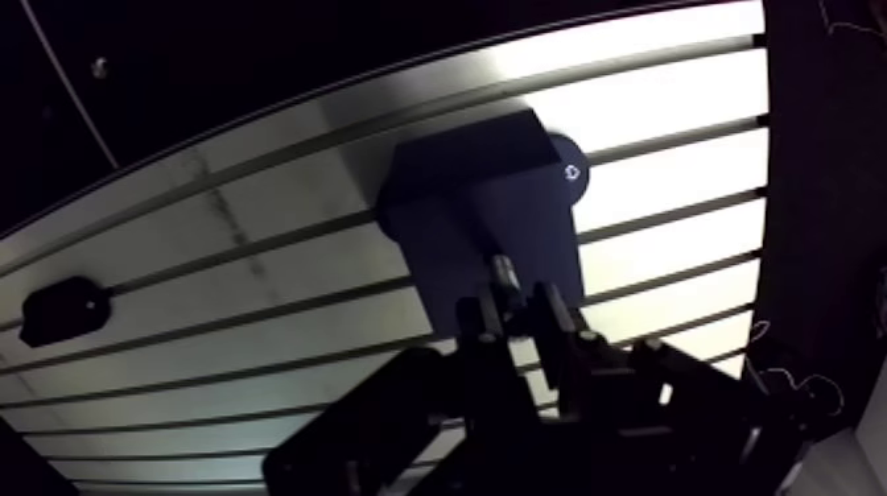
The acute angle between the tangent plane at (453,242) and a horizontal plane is 1 degree.
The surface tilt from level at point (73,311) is 12 degrees.
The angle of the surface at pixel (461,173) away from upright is 0 degrees.
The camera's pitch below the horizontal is 57 degrees.
